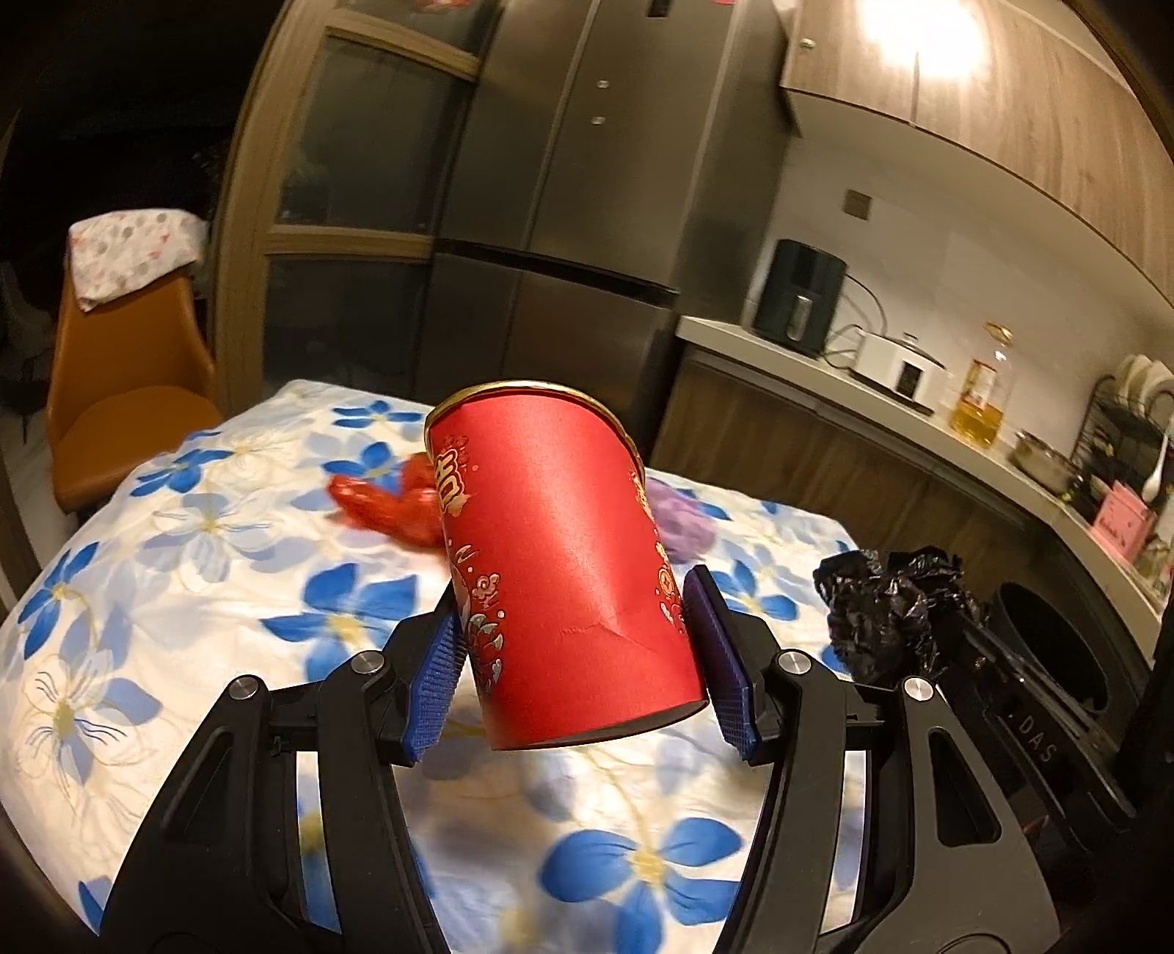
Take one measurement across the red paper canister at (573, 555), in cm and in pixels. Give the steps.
Actual size ≈ 4.8 cm
Opposite edges: (453, 583), (657, 536)
Size in pixels = √((657 − 453)² + (583 − 536)²) = 209 px
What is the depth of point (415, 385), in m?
1.27
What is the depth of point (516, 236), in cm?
93.7
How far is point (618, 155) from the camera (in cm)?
75.4
